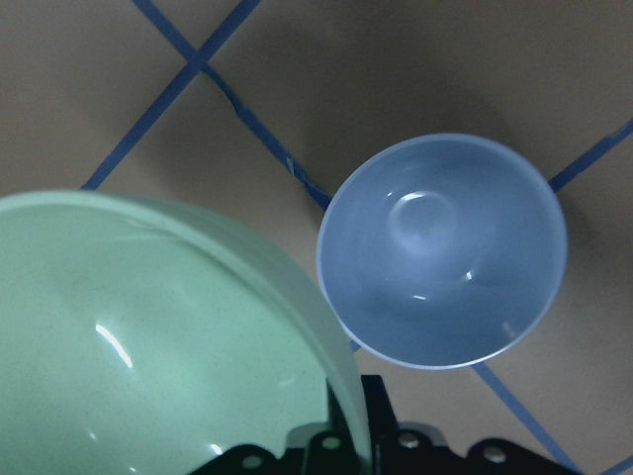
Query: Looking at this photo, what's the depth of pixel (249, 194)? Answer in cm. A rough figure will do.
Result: 35
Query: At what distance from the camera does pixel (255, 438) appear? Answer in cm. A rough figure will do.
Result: 19
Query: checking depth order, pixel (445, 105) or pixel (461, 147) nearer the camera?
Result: pixel (461, 147)
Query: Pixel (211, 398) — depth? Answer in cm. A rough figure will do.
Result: 19
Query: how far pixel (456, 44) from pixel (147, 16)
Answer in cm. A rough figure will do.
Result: 22
